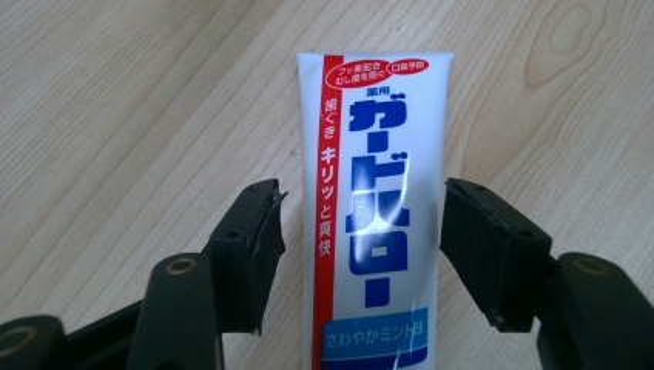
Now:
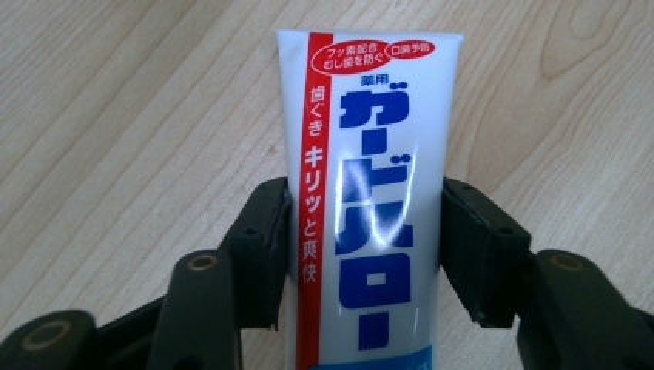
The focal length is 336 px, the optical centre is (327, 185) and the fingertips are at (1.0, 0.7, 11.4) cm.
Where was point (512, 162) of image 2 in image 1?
[502, 161]
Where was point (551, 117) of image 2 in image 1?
[536, 121]
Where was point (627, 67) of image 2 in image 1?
[604, 75]
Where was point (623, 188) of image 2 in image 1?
[605, 182]
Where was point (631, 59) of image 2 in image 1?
[608, 69]
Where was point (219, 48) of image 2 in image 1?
[249, 69]
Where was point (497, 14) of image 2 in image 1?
[485, 34]
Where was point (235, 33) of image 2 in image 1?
[262, 56]
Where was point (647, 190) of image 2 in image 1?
[626, 184]
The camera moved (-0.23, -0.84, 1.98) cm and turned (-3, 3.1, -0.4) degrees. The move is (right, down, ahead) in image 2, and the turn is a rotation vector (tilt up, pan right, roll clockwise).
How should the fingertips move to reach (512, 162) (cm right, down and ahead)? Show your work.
In image 1: (502, 161)
Lens distortion: small
Corrected for the turn = (502, 161) rotated by (3, -3.1, 0.4) degrees = (481, 145)
Disparity in x = 481 - 512 = -31 px
Pixels from centre = 481 - 327 = 154 px
Depth = (focal length * move right - pixels from centre * move ahead) / disparity = (336 * (-0.23) - 154 * 1.98) / (-31) = (-77.28 - 304.92) / (-31) = -382.2 / (-31) = 12.3 cm
Right of the camera = (x - centre x) * depth / focal length = (512 - 327) * 12.3 / 336 = 6.8 cm
Down from the camera = (y - centre y) * depth / focal length = (162 - 185) * 12.3 / 336 = -0.8 cm
Offset = (right, down, depth) - fingertips = (6.8, -0.8, 12.3) - (1.0, 0.7, 11.4) = (5.8, -1.5, 0.9) cm
Is that point where the fingertips would close? no
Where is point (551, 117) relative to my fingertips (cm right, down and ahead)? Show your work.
In image 1: (536, 121)
Lens distortion: small
Corrected for the turn = (536, 121) rotated by (3, -3.1, 0.4) degrees = (514, 106)
Disparity in x = 514 - 551 = -37 px
Pixels from centre = 514 - 327 = 187 px
Depth = (focal length * move right - pixels from centre * move ahead) / disparity = (336 * (-0.23) - 187 * 1.98) / (-37) = (-77.28 - 370.26) / (-37) = -447.54 / (-37) = 12.1 cm
Right of the camera = (x - centre x) * depth / focal length = (551 - 327) * 12.1 / 336 = 8.1 cm
Down from the camera = (y - centre y) * depth / focal length = (117 - 185) * 12.1 / 336 = -2.4 cm
Offset = (right, down, depth) - fingertips = (8.1, -2.4, 12.1) - (1.0, 0.7, 11.4) = (7.1, -3.1, 0.7) cm
Is that point where the fingertips would close? no
